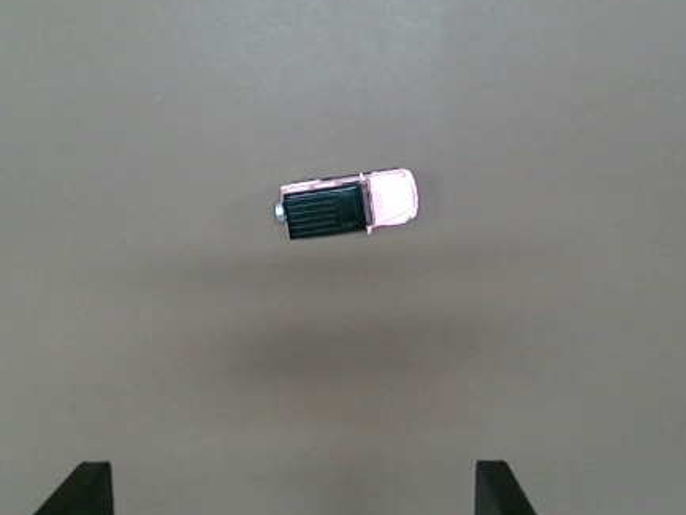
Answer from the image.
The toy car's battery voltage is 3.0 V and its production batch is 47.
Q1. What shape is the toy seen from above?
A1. It is roughly a long rectangle with a rounded front end.

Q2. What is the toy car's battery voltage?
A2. The toy car's battery voltage is 3.0 V.

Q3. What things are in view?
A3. A pink and black toy car and the tips of two dark gripper fingers.

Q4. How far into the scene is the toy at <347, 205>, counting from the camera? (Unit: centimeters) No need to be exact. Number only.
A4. 55

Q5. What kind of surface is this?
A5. A plain, smooth grey surface.

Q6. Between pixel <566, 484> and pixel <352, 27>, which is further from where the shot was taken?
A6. pixel <566, 484>

